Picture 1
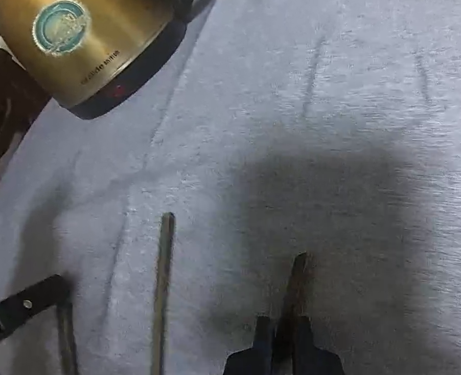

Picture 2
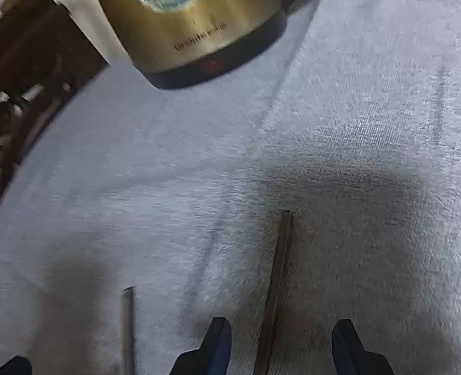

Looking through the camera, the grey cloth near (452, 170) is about 12.8 centimeters away.
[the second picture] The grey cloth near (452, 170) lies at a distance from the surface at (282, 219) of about 9.2 centimeters.
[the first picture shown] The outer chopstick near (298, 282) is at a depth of 12.6 centimeters.
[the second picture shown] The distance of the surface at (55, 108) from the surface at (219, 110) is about 46.9 centimeters.
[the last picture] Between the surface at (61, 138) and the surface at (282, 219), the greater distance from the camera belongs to the surface at (61, 138).
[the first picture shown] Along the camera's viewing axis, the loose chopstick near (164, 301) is 15.4 centimeters out.
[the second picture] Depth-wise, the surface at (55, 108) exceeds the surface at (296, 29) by 28.1 centimeters.
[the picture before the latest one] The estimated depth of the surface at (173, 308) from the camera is 15.1 centimeters.
